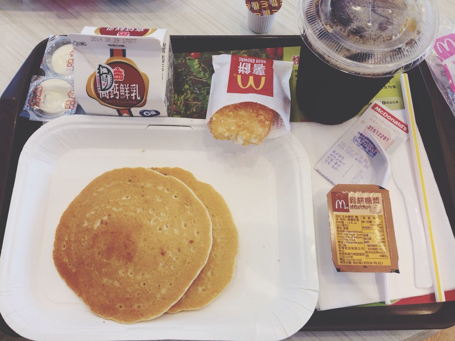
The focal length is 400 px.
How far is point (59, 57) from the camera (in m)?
0.374
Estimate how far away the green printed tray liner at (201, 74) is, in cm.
37.6
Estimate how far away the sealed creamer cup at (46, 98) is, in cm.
36.2
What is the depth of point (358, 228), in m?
0.300
